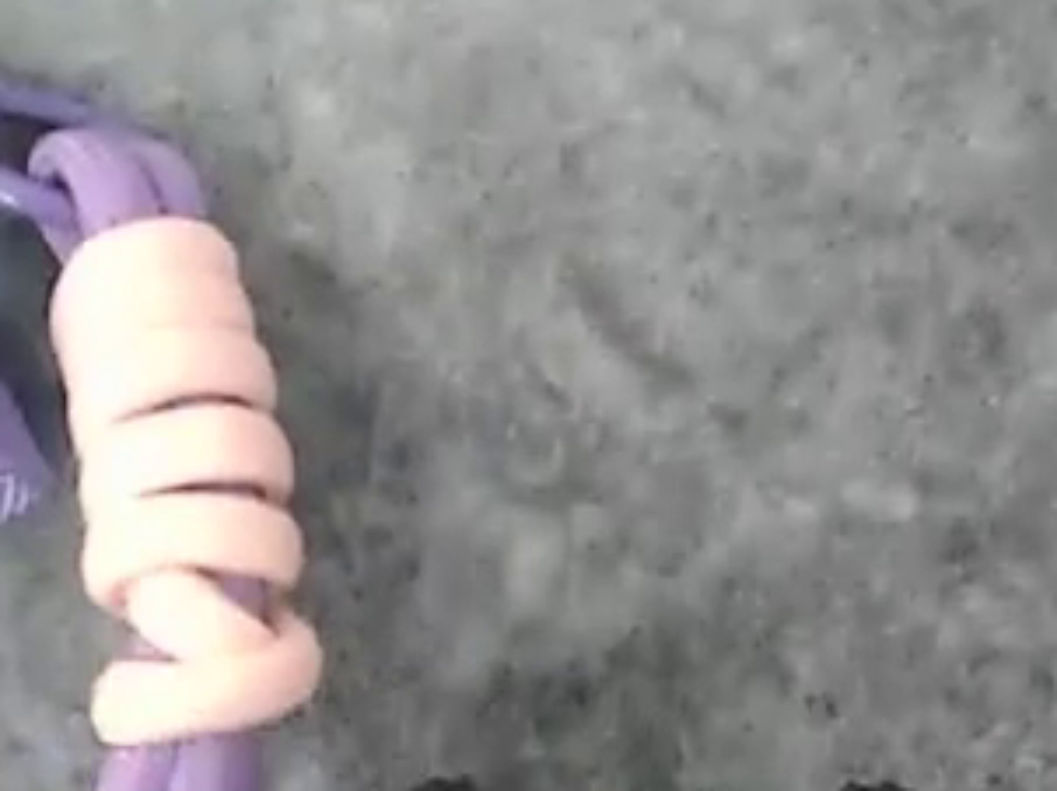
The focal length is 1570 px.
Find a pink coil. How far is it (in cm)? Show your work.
Location: (190, 491)
Edges: (143, 222), (213, 728)
Size in pixels = √((213 - 143)² + (728 - 222)²) = 511 px
Real size ≈ 4.0 cm
Distance = focal length × real size / size in pixels = 1570 × 4.0 / 511 = 12.3 cm
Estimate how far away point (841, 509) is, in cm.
14.0
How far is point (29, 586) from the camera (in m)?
0.136
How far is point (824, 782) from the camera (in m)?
0.137
